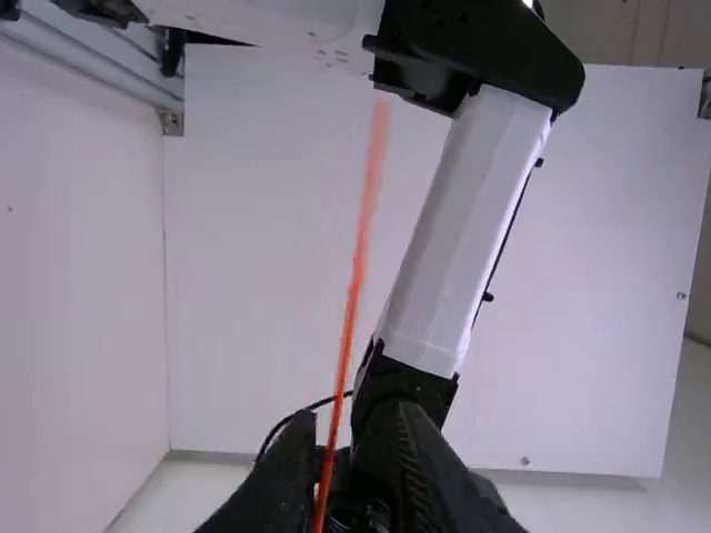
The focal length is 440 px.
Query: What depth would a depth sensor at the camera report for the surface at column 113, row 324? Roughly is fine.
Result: 65 centimeters
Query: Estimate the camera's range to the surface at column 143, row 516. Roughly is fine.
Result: 73 centimeters
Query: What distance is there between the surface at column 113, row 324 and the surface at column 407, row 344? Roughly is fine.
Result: 55 centimeters
